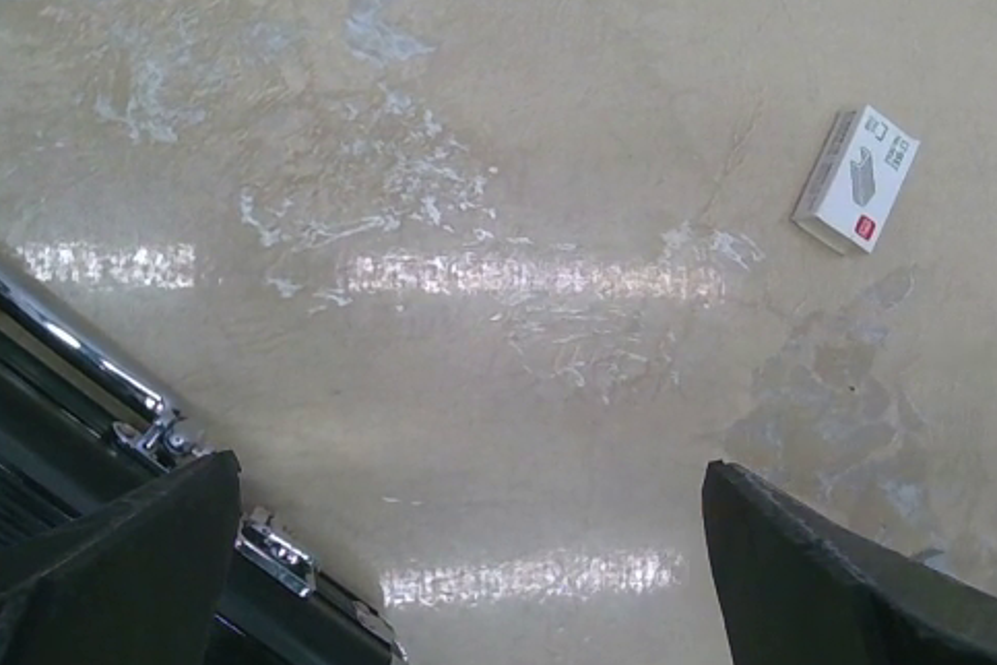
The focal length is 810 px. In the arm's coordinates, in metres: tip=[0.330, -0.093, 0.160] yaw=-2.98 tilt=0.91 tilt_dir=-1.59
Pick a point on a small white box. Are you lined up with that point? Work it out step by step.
Small white box: pixel (847, 201)
Going straight down, the gripper lands at: (391, 428)
Gap right in the image ~ 0.178 m
Gap up in the image ~ 0.090 m
Image right, in the arm's axes = (cos(yaw), sin(yaw)) = (cos(-2.98), sin(-2.98)) = (-0.987, -0.161)
Image up, in the arm's axes = (-sin(yaw), cos(yaw)) = (0.161, -0.987)
Move = gap right * image right + gap up * image up = 0.178 * (-0.987, -0.161) + 0.090 * (0.161, -0.987) = (-0.161, -0.117) m
Target = tip + move = (0.330, -0.093) + (-0.161, -0.117) = (0.169, -0.210) m
Distance to move = sqrt((-0.161)**2 + (-0.117)**2) = 0.199 m
Lined up (within 0.02 m)? 0.199 >= 0.02, so no
